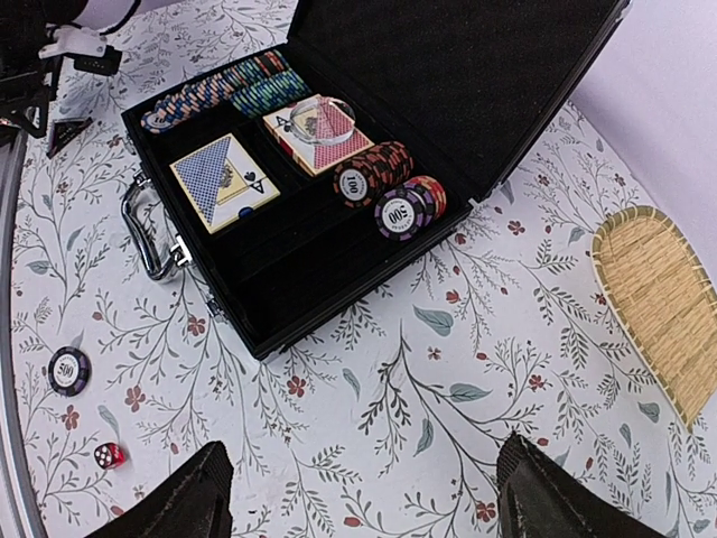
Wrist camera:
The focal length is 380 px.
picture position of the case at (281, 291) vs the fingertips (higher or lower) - Higher
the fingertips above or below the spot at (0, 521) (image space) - Above
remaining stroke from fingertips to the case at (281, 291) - 0.168 meters
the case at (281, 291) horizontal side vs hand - Left
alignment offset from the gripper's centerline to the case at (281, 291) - 0.055 meters left, 0.041 meters down
